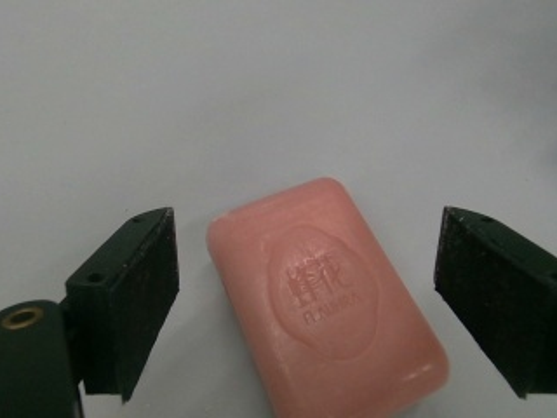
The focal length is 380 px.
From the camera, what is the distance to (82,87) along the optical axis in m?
0.19

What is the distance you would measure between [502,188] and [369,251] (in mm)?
84

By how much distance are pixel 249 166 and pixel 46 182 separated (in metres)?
0.09

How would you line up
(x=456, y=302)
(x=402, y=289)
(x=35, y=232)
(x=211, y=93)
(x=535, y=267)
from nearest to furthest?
1. (x=535, y=267)
2. (x=456, y=302)
3. (x=402, y=289)
4. (x=35, y=232)
5. (x=211, y=93)

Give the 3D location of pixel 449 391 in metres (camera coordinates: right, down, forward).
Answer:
(0.057, 0.060, 0.126)

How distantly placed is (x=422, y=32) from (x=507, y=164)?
95 millimetres

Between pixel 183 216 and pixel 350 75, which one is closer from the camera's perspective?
pixel 183 216

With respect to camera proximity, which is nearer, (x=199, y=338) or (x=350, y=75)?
(x=199, y=338)

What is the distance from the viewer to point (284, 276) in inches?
4.54

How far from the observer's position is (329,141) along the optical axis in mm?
175

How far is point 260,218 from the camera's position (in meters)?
0.12

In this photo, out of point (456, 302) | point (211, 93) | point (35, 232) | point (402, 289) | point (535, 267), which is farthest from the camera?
point (211, 93)

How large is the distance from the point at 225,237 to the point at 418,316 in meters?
0.06

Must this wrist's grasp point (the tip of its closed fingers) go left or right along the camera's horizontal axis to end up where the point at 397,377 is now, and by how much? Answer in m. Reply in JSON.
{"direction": "right", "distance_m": 0.026}

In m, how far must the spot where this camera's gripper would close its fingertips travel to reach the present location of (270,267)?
0.01

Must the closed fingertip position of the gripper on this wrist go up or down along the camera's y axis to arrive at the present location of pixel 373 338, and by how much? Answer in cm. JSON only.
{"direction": "down", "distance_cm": 3.0}

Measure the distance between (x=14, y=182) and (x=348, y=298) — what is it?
0.485 feet

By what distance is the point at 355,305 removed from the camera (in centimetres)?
11.2

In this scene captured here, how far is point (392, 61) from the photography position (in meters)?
0.20

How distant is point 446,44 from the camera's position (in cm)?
21.2

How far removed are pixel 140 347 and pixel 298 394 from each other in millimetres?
48

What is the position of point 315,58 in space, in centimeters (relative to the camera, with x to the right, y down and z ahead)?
(2.0, -8.1, 20.3)

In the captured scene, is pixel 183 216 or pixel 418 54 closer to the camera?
pixel 183 216

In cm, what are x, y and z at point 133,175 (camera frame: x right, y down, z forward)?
(-6.4, -1.5, 16.3)

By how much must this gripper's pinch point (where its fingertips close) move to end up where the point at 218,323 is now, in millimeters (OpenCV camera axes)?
(-28, 34, 21)

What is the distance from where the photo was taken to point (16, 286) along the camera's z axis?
13.7 centimetres

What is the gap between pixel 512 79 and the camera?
7.86 inches
